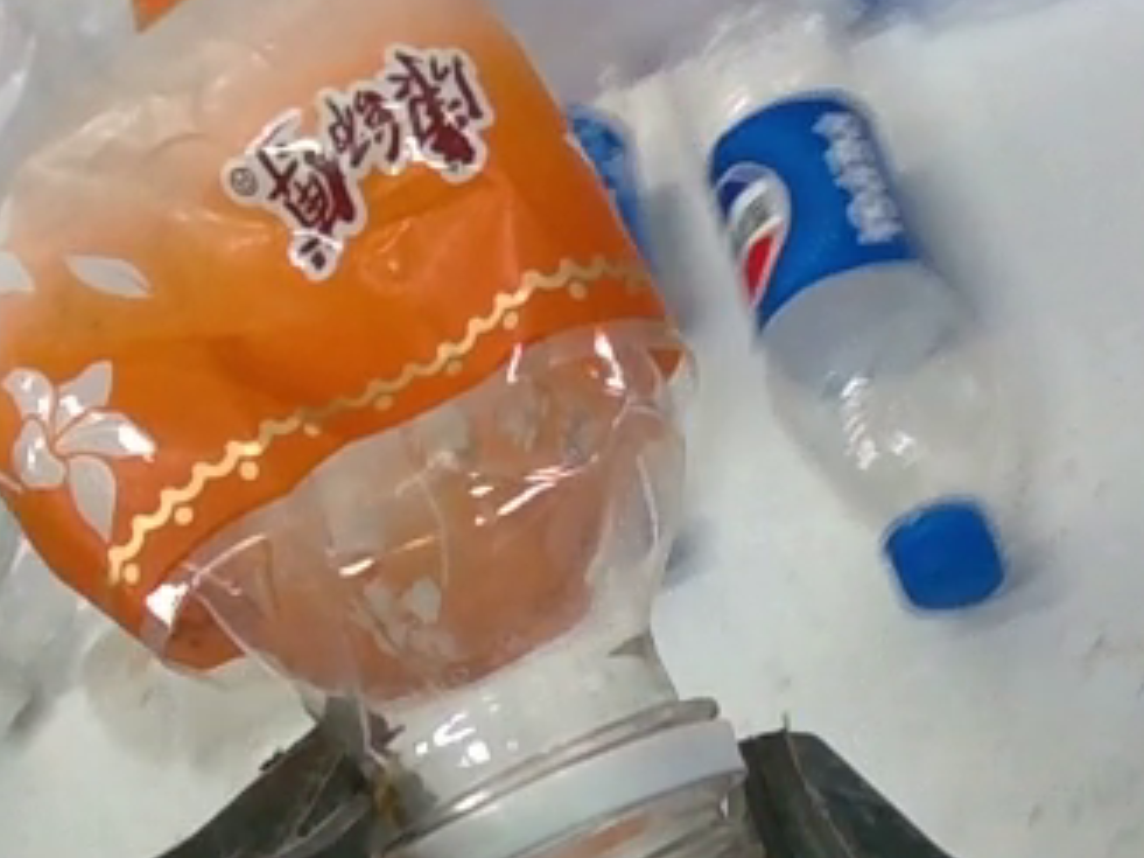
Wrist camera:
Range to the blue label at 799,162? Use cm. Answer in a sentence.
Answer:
The scene depth at the blue label at 799,162 is 46.3 cm.
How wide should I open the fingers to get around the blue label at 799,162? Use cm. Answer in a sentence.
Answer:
The blue label at 799,162 measures 5.2 cm across.
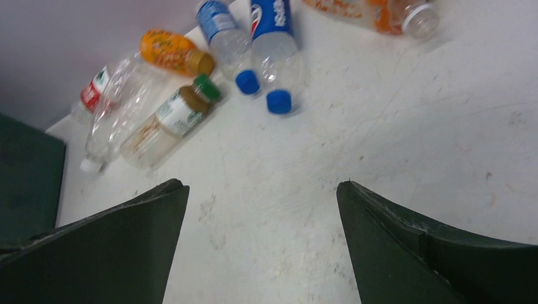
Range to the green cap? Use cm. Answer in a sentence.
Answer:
The scene depth at the green cap is 38.2 cm.
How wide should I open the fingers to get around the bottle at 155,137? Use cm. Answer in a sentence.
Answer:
The bottle at 155,137 measures 5.2 cm across.
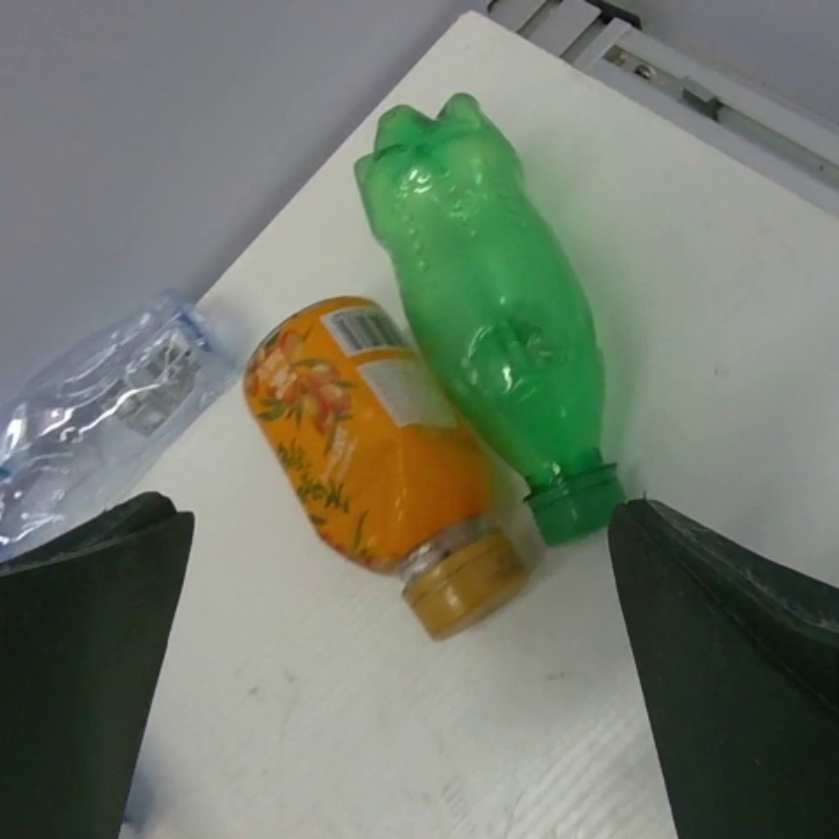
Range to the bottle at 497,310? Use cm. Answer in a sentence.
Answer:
The scene depth at the bottle at 497,310 is 24.8 cm.
